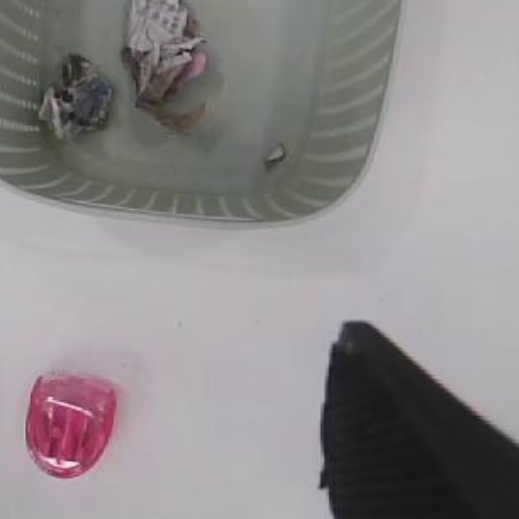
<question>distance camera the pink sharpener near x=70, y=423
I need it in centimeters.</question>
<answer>35.7 centimetres</answer>
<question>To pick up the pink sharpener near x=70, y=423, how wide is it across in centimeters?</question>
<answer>3.9 centimetres</answer>
